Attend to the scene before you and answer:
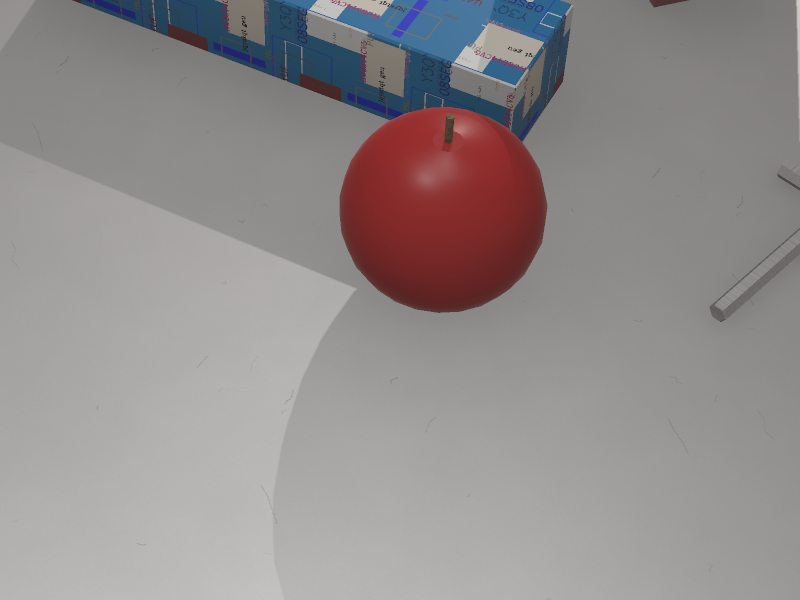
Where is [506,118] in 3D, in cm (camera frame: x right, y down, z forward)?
(3.6, -6.1, 58.2)

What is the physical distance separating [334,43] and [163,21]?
7.3cm

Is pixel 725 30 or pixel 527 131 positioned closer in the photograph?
pixel 527 131

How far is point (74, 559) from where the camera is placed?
490mm

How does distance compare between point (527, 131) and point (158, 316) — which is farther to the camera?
point (527, 131)

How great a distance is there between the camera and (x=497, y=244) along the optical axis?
0.517 m

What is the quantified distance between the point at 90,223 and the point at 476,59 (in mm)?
140

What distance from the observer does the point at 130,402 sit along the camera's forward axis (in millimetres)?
527

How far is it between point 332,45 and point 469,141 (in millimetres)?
98

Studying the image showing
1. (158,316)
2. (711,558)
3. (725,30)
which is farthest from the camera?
(725,30)

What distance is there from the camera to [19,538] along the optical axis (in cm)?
49.4

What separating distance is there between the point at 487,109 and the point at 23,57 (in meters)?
0.173

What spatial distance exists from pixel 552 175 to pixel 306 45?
9.7cm

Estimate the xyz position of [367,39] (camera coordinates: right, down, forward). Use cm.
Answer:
(-1.1, -8.8, 58.7)

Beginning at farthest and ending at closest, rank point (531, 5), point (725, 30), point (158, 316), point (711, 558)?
point (725, 30) → point (531, 5) → point (158, 316) → point (711, 558)

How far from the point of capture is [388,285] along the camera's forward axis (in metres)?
0.528

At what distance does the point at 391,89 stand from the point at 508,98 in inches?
1.80

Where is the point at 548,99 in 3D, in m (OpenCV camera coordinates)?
(0.053, -0.071, 0.617)

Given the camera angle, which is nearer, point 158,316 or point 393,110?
point 158,316

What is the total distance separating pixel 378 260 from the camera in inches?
20.59

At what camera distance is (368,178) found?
0.522 metres

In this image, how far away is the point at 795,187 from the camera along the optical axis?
0.596 m

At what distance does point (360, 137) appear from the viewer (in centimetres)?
60.5
